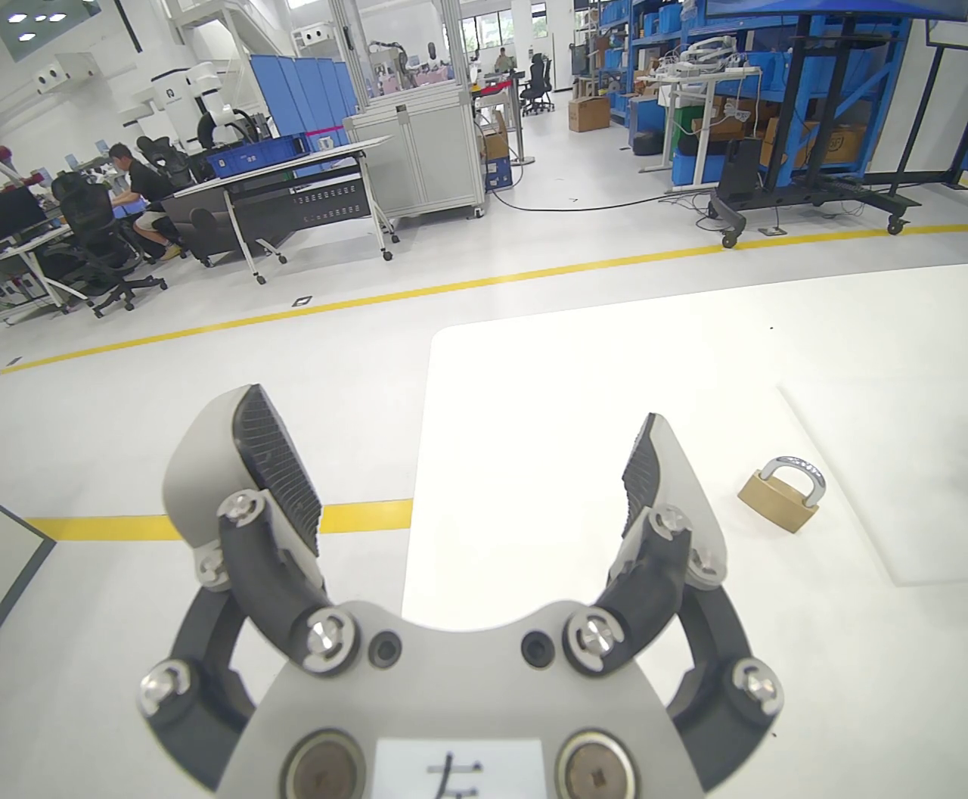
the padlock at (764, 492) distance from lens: 258 millimetres
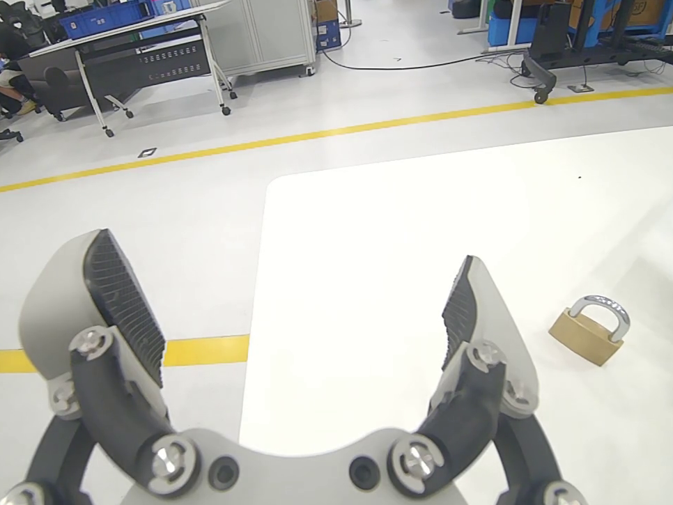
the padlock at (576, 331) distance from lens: 259 millimetres
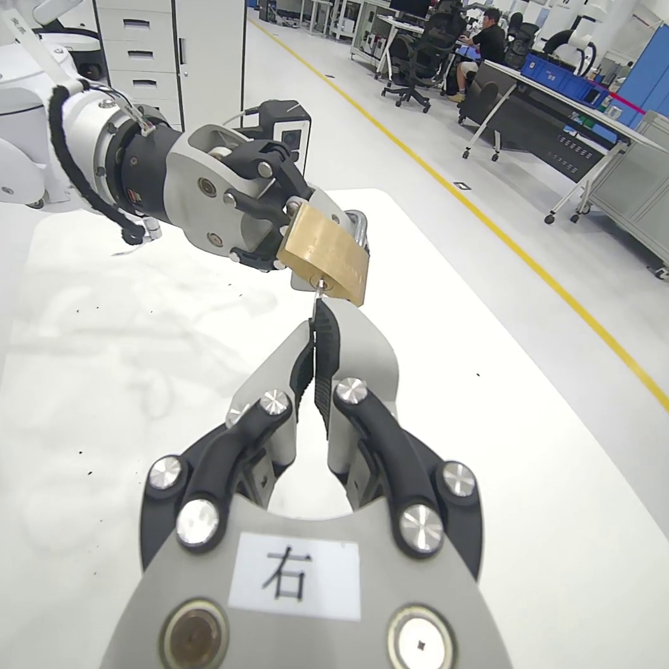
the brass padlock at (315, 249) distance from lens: 158 millimetres
